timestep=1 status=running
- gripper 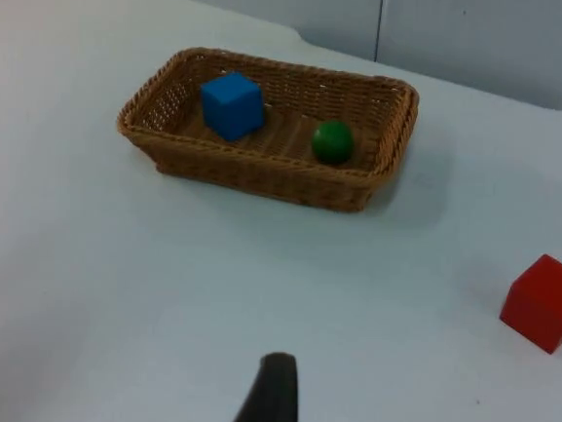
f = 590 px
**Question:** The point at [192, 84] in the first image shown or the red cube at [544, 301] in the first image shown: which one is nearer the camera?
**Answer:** It's the red cube at [544, 301] in the first image shown.

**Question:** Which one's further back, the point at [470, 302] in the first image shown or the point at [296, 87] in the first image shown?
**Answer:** My answer is the point at [296, 87] in the first image shown.

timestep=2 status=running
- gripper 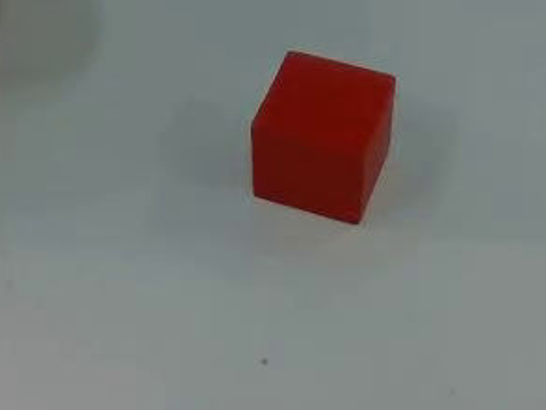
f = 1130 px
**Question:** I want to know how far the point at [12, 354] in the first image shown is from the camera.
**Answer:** It's 493 millimeters away.

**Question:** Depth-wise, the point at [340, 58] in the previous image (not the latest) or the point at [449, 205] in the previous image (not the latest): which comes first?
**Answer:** Should be the point at [449, 205] in the previous image (not the latest).

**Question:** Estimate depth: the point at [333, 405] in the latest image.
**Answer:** Close to 434 millimeters.

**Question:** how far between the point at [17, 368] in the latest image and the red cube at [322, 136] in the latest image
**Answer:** About 152 millimeters, straight-line.

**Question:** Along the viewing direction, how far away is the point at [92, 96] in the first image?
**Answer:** Somewhere near 783 millimeters.

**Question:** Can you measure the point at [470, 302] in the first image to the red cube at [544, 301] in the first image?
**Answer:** approx 72 millimeters

